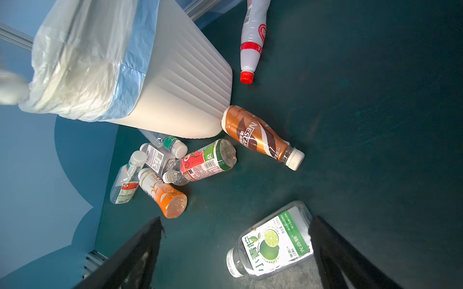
[request] In a straight line, is the brown bottle at column 241, row 124 more than 4 in from where the gripper's fingertips are? Yes or no?
[reply] yes
[request] If the white bottle at column 254, row 26 is moved to line up with the still gripper, must that move be to the right? Yes or no?
[reply] no
[request] Would 1 in of travel straight ahead put the fingertips short of the lime bottle at column 274, row 245? Yes or no?
[reply] yes
[request] In image coordinates, must the brown bottle at column 241, row 124 move up or down to reach the white bottle at column 254, row 26?
[reply] up
